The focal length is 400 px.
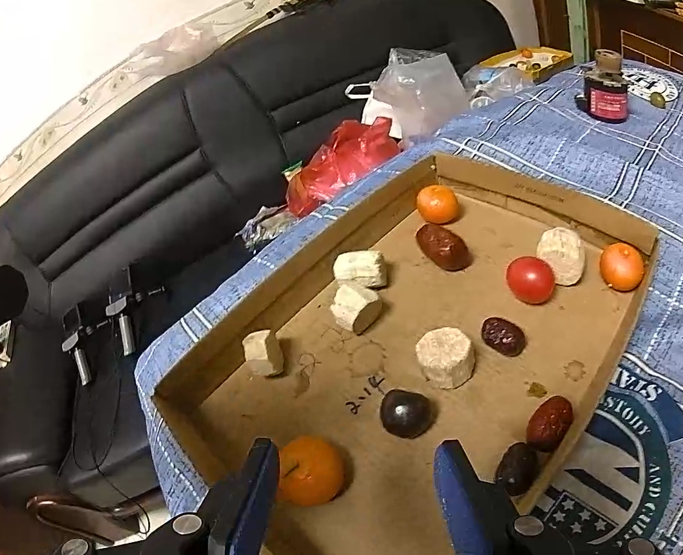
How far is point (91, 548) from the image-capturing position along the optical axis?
0.06m

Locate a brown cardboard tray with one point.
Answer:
(528, 194)

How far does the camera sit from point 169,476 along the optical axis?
225mm

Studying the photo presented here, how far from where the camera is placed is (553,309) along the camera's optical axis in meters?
0.23

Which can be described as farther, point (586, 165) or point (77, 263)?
point (77, 263)

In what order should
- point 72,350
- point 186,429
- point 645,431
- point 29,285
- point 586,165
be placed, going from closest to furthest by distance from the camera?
point 645,431, point 186,429, point 586,165, point 72,350, point 29,285

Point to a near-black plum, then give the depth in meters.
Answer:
[406,414], 0.191 meters

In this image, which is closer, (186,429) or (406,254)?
(186,429)

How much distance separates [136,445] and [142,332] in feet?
0.98

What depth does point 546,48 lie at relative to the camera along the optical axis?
1.06m

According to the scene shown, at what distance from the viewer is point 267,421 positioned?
22.9 centimetres

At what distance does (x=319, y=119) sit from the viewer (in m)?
1.03

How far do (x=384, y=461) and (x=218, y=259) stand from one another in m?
0.89

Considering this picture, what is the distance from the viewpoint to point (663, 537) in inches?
4.63

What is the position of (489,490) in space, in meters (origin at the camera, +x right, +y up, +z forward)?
(0.036, -0.051, 0.081)

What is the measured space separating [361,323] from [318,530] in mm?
127

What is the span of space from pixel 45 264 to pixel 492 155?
118.5 centimetres

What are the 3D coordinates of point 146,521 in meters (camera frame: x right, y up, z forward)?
(-0.587, -0.683, 0.894)

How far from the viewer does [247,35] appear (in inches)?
39.11
